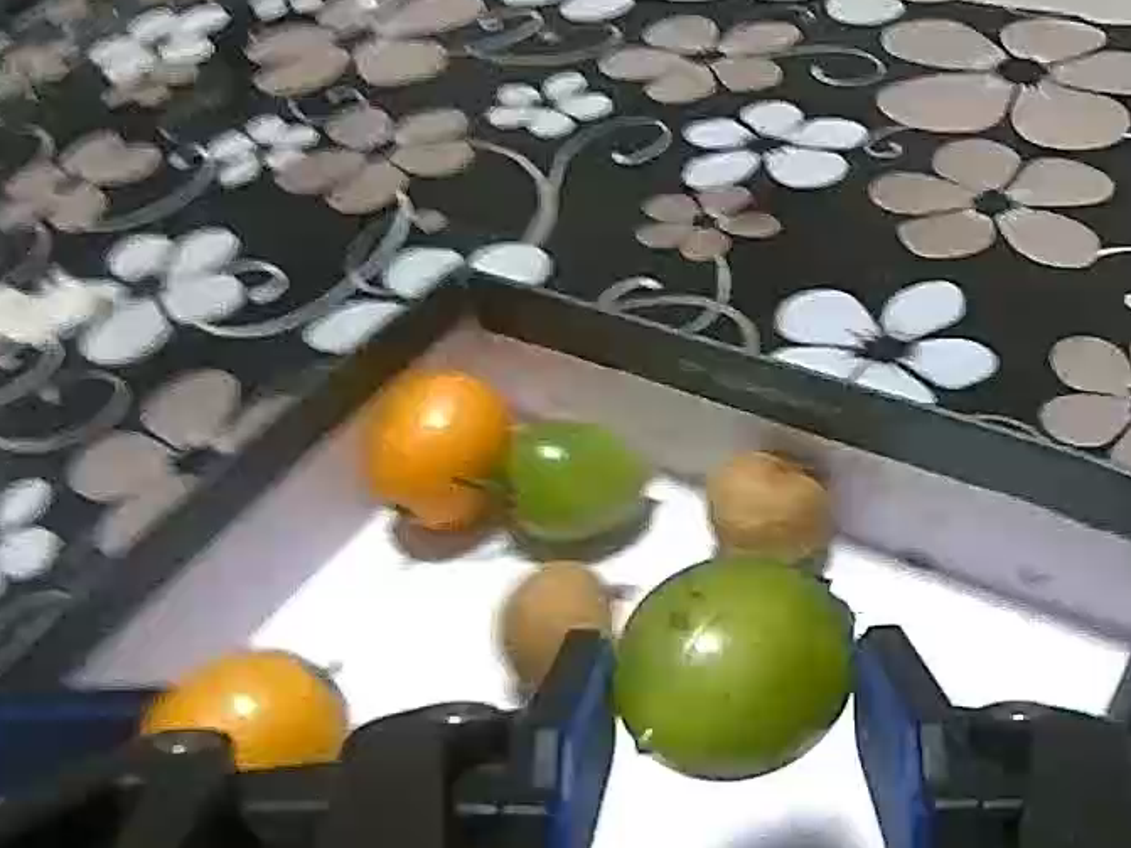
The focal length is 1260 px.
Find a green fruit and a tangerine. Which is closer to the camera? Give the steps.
Green fruit: pixel (739, 660), depth ≈ 13.8 cm
Tangerine: pixel (439, 432), depth ≈ 26.3 cm
Depths: 13.8 < 26.3
Answer: green fruit
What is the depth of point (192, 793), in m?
0.077
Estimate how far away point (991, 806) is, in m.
0.096
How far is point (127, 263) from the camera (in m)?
0.387
